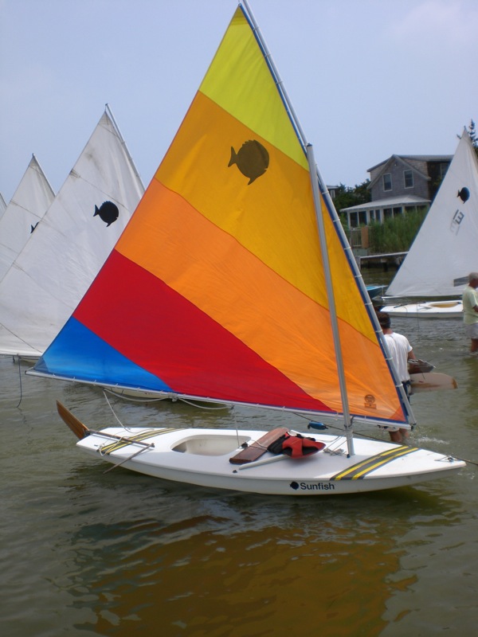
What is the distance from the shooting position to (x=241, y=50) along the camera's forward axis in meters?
7.25

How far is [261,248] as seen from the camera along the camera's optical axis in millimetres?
7312

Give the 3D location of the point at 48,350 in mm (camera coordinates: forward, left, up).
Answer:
(8180, 2303, -391)

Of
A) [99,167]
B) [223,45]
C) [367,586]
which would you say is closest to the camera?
[367,586]

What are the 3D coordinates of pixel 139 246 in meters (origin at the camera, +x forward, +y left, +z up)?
(7.68, 1.13, 0.82)

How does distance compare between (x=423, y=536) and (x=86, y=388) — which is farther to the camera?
(x=86, y=388)

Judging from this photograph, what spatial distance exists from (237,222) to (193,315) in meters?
1.15

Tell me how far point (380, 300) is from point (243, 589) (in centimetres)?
2068

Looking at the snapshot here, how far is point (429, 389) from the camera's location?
8609mm

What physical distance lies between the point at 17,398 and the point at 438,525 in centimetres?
1011

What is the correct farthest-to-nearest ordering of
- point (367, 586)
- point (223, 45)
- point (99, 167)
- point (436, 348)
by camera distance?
point (436, 348), point (99, 167), point (223, 45), point (367, 586)

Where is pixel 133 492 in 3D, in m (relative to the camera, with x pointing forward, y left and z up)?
(8.19, 1.28, -2.11)

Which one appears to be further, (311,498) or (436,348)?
(436,348)

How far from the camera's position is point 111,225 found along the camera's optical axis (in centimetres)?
1318

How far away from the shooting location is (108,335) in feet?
25.8

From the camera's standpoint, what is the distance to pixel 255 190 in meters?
7.29

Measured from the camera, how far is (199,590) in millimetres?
5957

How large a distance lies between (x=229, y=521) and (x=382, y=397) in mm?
2100

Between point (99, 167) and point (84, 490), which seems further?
point (99, 167)

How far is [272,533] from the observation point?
22.6 ft

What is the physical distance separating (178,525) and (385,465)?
2.30m

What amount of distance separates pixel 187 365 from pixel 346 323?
74.2 inches

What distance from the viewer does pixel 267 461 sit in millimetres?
7461
